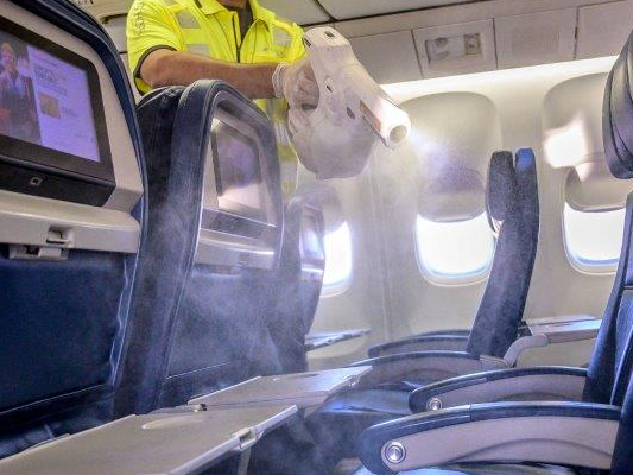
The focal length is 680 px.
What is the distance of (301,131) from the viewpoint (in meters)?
2.34

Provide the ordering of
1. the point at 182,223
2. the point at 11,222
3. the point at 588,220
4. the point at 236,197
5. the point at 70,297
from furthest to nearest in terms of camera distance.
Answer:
the point at 588,220 > the point at 236,197 > the point at 182,223 > the point at 70,297 > the point at 11,222

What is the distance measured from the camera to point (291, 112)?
2360 mm

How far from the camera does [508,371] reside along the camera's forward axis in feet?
6.86

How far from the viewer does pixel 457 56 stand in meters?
4.85

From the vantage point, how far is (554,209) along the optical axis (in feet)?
18.4

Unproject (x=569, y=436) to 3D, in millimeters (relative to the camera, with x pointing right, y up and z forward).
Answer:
(560, -440, 1466)

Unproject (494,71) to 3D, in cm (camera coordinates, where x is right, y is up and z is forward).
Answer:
(143, 132, 549)

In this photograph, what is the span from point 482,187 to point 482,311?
2.67 metres

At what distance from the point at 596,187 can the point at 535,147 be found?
0.59m

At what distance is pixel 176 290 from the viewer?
59.7 inches

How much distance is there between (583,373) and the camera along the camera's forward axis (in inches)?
83.1

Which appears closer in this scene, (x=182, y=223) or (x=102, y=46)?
(x=102, y=46)

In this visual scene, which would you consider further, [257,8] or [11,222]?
[257,8]

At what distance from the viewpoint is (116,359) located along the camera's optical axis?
53.3 inches

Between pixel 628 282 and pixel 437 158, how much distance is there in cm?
406

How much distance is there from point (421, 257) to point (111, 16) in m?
3.08

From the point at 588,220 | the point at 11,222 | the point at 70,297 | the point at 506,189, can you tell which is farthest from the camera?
the point at 588,220

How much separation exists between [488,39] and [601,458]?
3701mm

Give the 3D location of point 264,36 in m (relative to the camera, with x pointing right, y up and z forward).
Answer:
(-0.24, 0.95, 3.31)

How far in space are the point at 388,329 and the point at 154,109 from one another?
4.59 meters

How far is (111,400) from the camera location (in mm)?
1363

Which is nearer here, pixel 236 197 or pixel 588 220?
pixel 236 197
